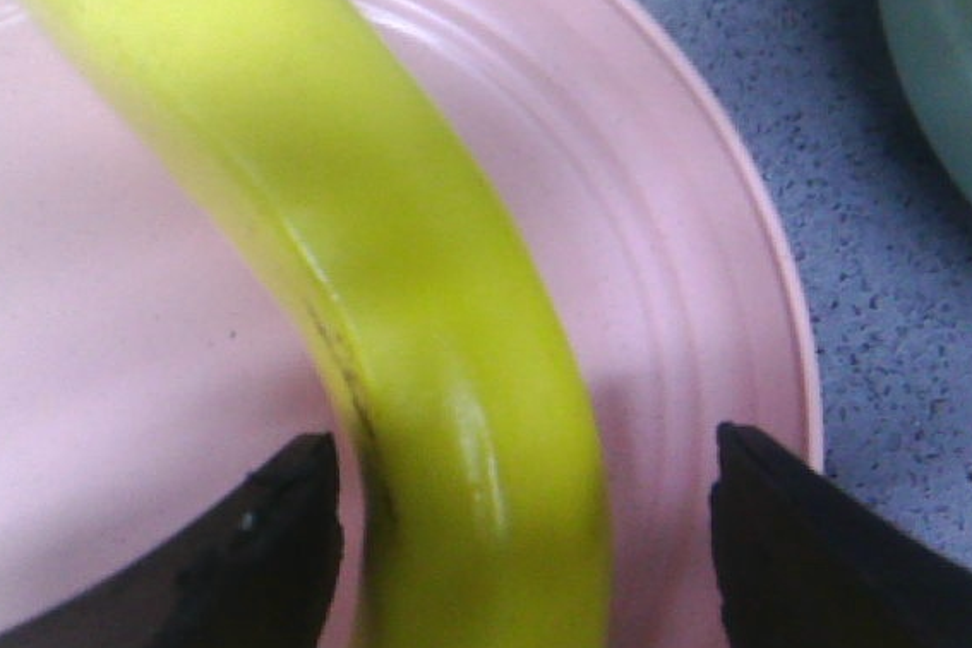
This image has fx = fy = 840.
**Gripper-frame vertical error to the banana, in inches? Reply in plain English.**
Should be 2.6 in up.

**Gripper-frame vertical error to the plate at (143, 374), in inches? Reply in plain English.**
Should be 0.3 in up.

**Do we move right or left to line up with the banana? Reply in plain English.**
The answer is left.

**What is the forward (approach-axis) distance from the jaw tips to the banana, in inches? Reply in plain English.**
Something like 0.6 in.

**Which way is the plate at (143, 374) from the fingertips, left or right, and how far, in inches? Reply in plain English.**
2.5 in to the left.

